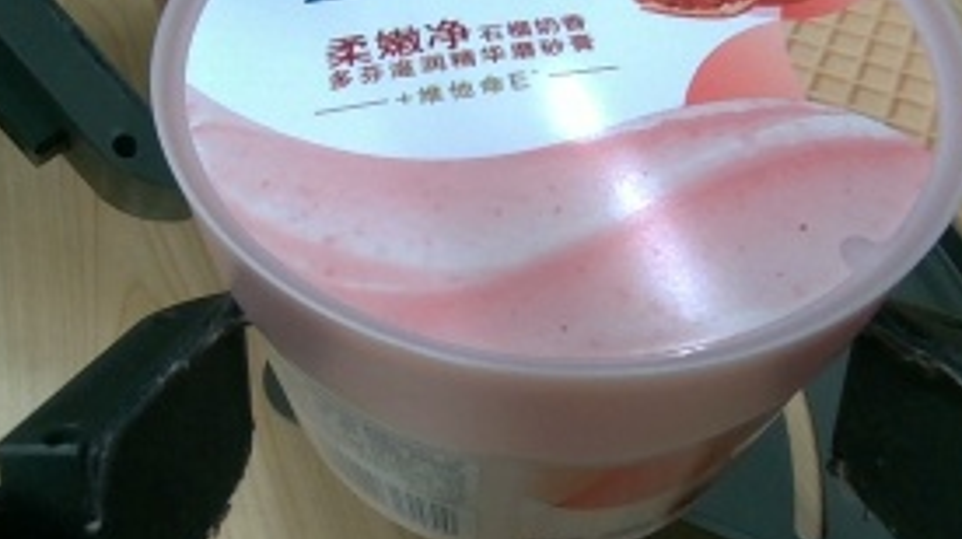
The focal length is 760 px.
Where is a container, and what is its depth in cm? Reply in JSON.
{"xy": [568, 113], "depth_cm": 7.3}
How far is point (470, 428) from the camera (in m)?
0.067
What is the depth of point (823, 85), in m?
0.075
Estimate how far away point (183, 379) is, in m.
0.069
